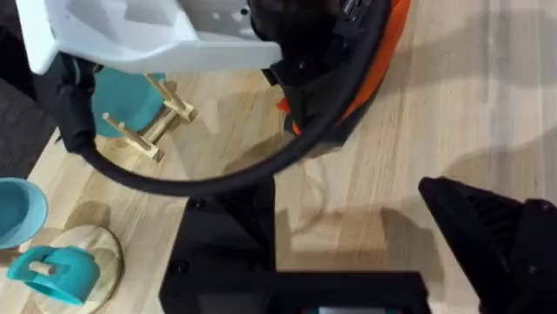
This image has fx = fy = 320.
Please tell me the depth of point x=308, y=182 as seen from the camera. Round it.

About 0.36 metres.

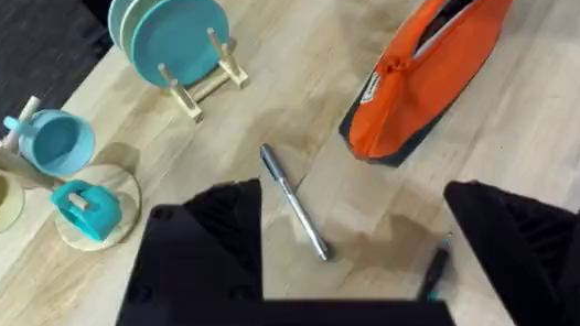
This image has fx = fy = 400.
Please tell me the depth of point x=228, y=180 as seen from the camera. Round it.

About 0.45 metres.

